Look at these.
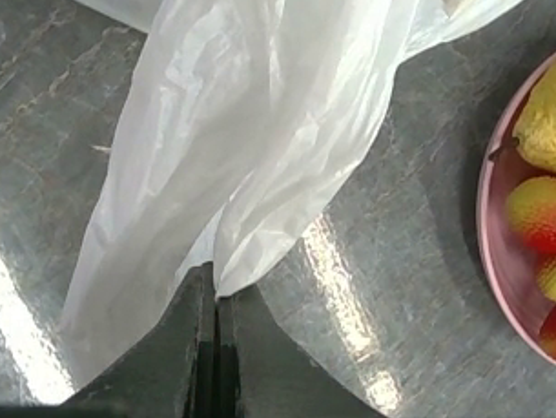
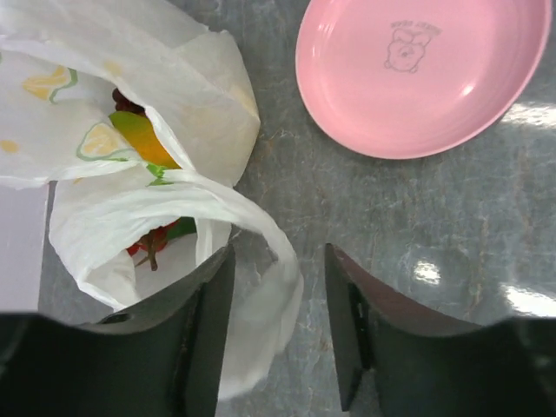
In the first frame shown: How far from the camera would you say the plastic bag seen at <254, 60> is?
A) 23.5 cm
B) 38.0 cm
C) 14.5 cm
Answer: C
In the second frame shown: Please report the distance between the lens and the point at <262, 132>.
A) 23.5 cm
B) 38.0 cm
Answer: B
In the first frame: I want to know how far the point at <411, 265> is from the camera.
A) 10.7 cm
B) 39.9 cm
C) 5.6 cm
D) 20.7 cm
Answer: B
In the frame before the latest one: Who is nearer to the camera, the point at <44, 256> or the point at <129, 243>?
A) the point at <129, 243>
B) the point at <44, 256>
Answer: A
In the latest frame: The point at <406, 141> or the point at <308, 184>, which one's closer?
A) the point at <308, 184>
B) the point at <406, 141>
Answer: B
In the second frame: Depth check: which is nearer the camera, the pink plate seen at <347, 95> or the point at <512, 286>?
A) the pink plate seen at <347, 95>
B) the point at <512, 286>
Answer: B
